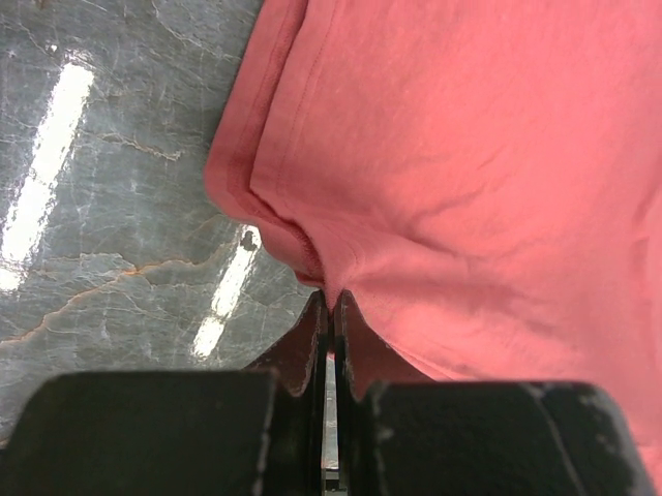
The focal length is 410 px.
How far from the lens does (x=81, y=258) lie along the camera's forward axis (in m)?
0.205

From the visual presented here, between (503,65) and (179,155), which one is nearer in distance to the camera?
(179,155)

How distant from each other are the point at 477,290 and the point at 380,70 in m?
0.173

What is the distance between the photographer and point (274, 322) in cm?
26.5

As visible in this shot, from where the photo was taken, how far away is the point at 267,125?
0.212 m

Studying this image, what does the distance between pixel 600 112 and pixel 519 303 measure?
16.2 centimetres

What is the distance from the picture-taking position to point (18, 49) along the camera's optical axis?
16.8 centimetres

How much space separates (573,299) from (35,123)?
0.410 m

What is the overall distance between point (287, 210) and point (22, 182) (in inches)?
4.84

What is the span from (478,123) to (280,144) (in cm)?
13.7

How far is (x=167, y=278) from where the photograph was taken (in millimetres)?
226

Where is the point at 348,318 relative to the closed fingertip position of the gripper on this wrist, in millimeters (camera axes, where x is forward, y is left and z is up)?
(-38, -5, 0)

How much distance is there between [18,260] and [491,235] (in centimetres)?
28.8

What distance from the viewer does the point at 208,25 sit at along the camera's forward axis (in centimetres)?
19.2

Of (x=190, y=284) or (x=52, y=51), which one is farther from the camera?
(x=190, y=284)

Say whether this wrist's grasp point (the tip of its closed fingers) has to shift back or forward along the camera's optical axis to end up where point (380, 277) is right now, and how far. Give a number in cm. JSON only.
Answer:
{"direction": "forward", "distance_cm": 10.3}

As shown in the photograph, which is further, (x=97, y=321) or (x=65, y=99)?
(x=97, y=321)

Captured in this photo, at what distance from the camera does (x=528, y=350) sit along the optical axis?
13.86 inches

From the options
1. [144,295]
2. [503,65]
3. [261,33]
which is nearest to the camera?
[261,33]

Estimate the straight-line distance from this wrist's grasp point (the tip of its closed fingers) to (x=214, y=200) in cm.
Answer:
10.0

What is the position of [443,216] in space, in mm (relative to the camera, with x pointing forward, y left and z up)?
(274, -72, 22)

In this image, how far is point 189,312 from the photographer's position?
238 mm

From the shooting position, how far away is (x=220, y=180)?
0.210 metres

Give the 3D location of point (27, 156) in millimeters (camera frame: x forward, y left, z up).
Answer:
(181, 140, 42)

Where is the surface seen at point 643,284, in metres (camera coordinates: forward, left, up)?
(0.410, -0.314, -0.036)

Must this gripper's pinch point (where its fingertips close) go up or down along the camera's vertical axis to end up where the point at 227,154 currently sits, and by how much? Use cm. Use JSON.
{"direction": "up", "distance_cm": 6.8}

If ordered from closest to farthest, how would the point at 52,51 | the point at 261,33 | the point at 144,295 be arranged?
the point at 52,51 → the point at 261,33 → the point at 144,295
